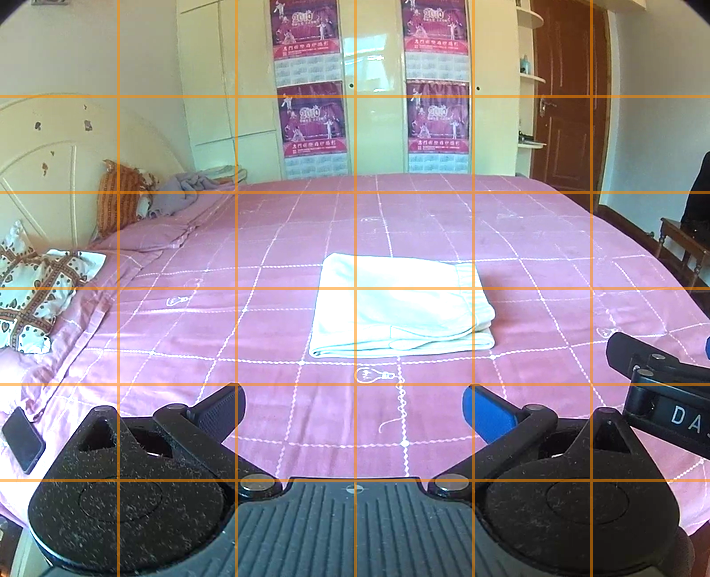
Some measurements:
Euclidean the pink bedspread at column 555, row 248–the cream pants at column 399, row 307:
20.7 inches
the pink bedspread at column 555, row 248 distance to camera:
30.0 inches
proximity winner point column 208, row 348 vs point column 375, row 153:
point column 208, row 348
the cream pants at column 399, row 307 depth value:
21.6 inches
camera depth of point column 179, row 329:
24.1 inches
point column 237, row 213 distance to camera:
45.2 inches
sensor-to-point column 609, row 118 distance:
76.2 inches
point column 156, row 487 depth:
2.1 inches
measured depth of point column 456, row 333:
19.0 inches
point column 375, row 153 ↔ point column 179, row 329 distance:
64.8 inches
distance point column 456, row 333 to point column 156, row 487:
18.5 inches
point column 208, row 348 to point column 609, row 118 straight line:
132.8 inches
